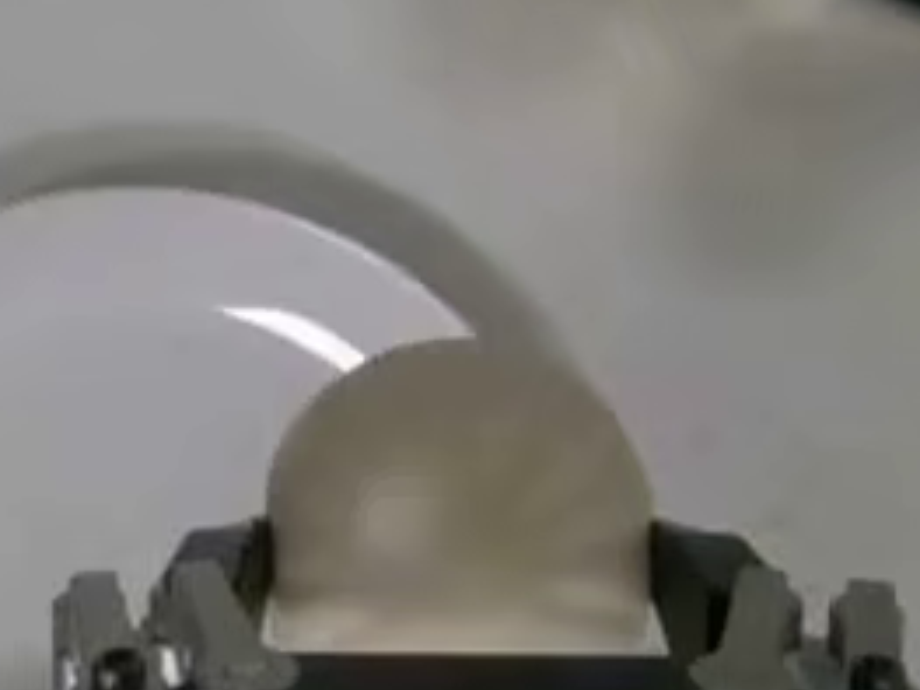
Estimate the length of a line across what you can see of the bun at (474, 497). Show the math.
Actual span ≈ 7.6 cm
Opposite edges: (267, 497), (648, 497)
Apparent span = 648 - 267 = 381 px
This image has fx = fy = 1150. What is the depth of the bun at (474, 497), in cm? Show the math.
Distance from the camera = focal length × actual span / apparent span = 1150 × 7.6 / 381 = 22.9 cm
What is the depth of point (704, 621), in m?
0.194
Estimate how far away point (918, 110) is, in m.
0.446
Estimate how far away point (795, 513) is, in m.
0.447
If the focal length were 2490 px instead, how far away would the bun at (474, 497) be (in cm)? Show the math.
Distance from the camera = focal length × actual span / apparent span = 2490 × 7.6 / 381 = 49.7 cm
